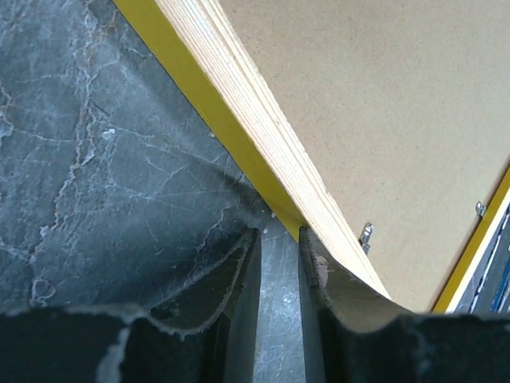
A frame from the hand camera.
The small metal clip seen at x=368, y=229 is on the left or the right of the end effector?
Should be right.
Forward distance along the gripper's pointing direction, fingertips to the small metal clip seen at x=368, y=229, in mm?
27 millimeters from the fingertips.
